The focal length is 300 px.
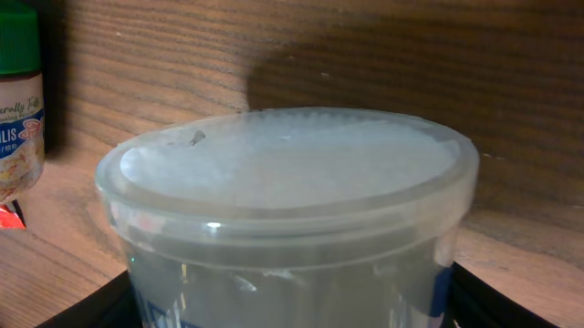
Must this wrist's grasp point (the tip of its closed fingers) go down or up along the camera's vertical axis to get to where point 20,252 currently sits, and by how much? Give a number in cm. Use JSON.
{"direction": "down", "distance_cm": 2.7}

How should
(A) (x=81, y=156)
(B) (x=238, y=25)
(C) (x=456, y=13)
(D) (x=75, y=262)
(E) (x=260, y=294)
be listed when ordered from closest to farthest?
1. (E) (x=260, y=294)
2. (C) (x=456, y=13)
3. (B) (x=238, y=25)
4. (A) (x=81, y=156)
5. (D) (x=75, y=262)

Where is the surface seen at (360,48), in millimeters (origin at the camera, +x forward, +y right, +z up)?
(97, 24, 38)

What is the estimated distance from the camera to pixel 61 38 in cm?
13.5

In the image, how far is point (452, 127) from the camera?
0.315ft

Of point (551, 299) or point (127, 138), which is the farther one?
point (127, 138)

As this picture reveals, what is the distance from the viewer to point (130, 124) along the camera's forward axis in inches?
5.41

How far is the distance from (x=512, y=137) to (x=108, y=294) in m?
0.123

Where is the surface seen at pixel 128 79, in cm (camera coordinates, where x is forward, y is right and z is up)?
(13.0, -7.1, 3.7)

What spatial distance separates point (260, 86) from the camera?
112 millimetres

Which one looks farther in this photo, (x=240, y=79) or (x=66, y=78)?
(x=66, y=78)

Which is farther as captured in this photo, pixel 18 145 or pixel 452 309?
pixel 18 145

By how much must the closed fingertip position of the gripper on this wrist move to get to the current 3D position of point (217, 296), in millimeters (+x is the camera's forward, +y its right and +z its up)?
(-31, -15, 6)

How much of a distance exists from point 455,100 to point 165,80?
0.110 metres

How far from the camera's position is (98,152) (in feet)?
0.489

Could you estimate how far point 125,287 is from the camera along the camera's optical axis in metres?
0.077

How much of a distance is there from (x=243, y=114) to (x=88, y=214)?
0.120m

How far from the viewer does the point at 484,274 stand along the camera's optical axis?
0.349ft

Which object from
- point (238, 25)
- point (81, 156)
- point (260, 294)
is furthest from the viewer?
point (81, 156)

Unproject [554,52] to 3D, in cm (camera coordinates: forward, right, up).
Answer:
(8.2, 7.4, 3.1)

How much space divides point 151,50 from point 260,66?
50 millimetres

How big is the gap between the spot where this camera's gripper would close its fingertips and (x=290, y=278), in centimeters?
3.4

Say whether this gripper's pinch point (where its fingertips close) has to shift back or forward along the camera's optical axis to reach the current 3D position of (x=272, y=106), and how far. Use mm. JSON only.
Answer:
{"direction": "forward", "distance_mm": 18}

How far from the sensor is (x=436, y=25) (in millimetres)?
89

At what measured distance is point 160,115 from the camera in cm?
13.1

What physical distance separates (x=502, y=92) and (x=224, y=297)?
0.096m

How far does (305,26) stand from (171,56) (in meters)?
0.057
